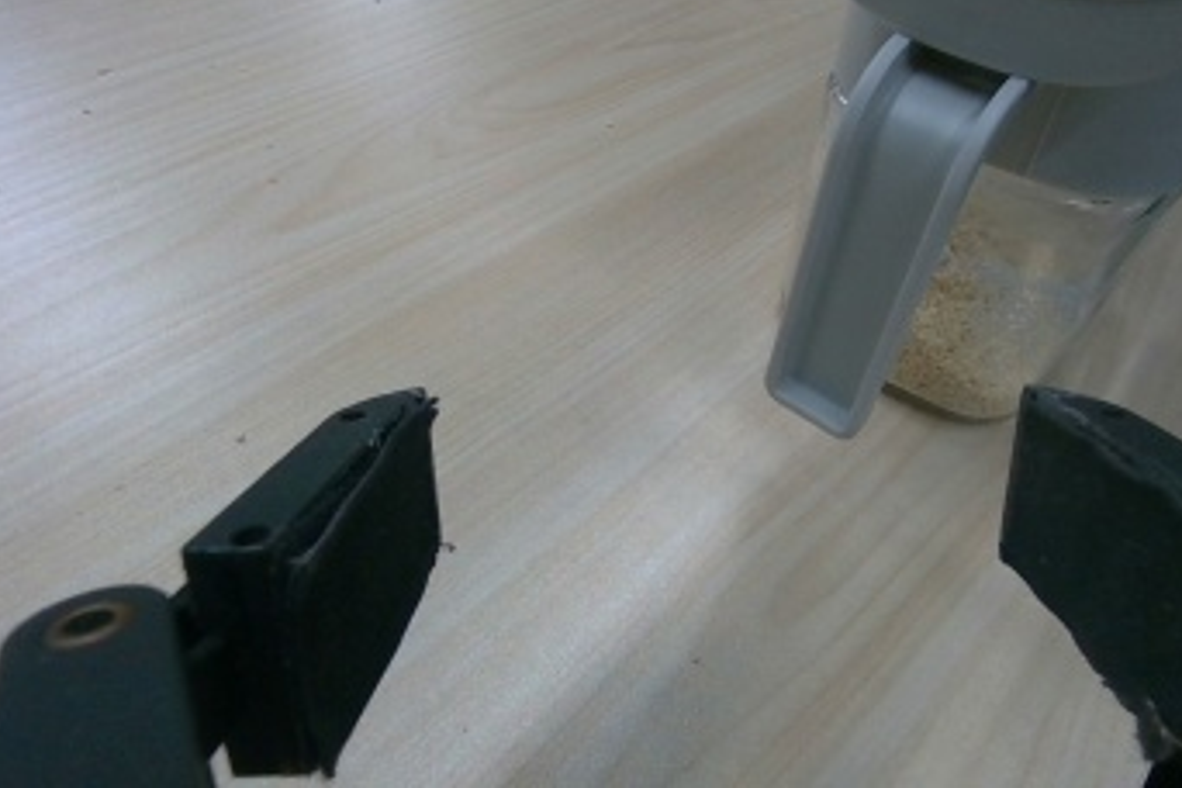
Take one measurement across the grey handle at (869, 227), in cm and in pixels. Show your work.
Physical span: about 2.2 cm
Edges: (816, 201), (934, 259)
Span in pixels = sqrt((934 - 816)^2 + (259 - 201)^2) = 131 px
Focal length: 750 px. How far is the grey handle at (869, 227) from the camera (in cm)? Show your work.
Distance = focal length * physical span / span in pixels = 750 * 2.2 / 131 = 12.6 cm
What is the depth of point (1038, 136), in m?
0.127
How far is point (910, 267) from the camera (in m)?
0.126
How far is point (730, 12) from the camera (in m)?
0.342
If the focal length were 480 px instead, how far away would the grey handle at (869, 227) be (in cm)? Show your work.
Distance = focal length * physical span / span in pixels = 480 * 2.2 / 131 = 8.1 cm
